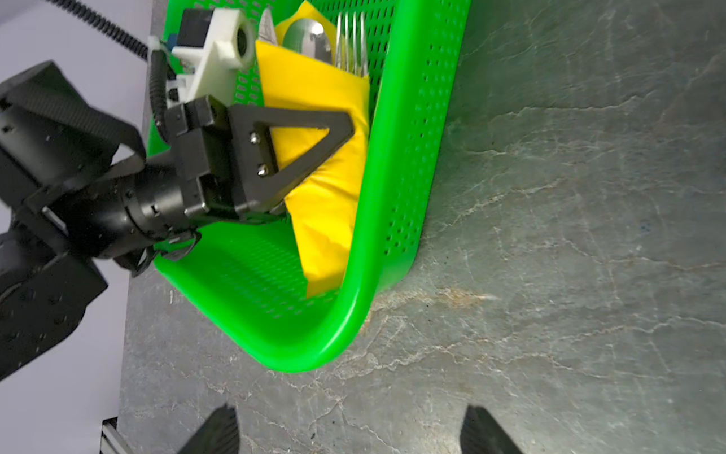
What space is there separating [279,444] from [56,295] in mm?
214

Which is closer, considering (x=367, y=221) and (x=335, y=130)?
(x=367, y=221)

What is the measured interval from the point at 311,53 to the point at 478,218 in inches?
6.61

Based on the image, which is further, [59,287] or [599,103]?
[59,287]

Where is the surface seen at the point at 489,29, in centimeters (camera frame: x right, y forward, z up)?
(7.7, 23.3, 11.4)

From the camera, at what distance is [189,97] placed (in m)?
0.250

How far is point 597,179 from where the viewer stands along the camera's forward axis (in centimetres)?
19.4

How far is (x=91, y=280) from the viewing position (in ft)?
0.781

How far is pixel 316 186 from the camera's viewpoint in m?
0.248

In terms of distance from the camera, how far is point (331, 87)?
0.840 ft

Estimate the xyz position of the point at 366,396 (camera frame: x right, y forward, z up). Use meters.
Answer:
(0.002, 0.281, -0.114)

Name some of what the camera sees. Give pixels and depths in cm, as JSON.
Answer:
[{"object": "utensils", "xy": [346, 43], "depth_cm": 29.8}, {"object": "napkin", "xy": [323, 179], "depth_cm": 24.8}]

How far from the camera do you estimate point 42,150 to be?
20.9 cm

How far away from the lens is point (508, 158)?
0.727 ft

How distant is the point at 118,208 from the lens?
0.808ft

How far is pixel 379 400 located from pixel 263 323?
100 millimetres

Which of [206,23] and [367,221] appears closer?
[367,221]

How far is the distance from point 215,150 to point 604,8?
0.224 metres
